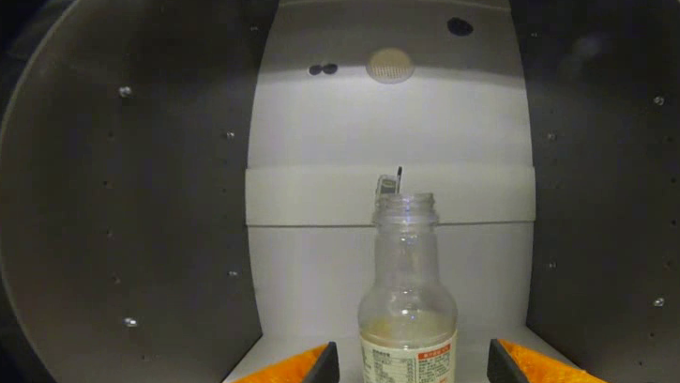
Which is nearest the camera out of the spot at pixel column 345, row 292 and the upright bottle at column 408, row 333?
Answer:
upright bottle at column 408, row 333
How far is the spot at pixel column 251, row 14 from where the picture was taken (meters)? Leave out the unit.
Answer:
0.296
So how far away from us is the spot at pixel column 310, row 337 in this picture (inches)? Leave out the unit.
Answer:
12.0
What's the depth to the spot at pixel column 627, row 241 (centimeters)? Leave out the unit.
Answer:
13.6
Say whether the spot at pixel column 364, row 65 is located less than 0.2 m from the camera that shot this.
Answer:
No.
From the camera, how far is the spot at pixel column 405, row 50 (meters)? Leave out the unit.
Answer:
0.324
